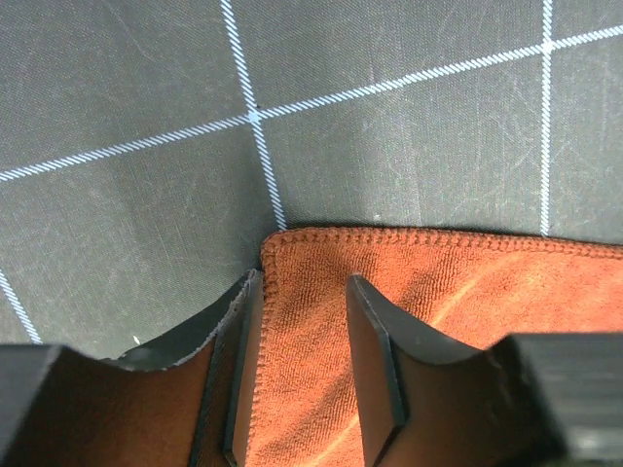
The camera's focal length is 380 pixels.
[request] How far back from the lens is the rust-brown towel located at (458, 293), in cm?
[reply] 16.7 cm
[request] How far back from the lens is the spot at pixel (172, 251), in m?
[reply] 0.144 m
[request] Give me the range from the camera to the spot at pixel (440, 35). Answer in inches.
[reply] 5.1 in
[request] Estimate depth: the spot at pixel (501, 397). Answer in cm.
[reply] 3.8 cm
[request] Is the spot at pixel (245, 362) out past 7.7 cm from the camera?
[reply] yes
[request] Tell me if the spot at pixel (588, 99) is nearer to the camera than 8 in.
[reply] yes
